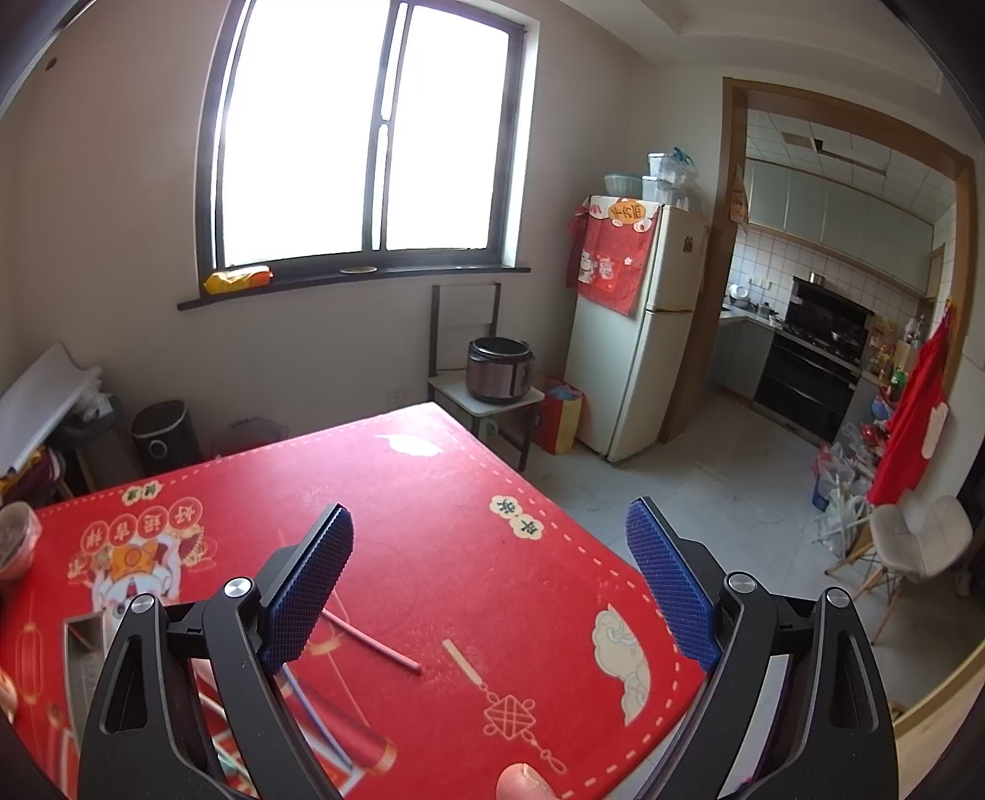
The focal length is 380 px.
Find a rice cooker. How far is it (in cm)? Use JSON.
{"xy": [500, 365], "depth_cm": 145.4}
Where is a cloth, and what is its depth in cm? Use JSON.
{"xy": [614, 231], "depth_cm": 160.7}
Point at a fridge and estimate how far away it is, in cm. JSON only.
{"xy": [623, 362], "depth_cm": 176.2}
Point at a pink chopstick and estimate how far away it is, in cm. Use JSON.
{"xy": [412, 665], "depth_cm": 35.4}
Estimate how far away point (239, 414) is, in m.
1.243
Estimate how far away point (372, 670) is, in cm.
34.5
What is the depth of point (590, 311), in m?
1.861
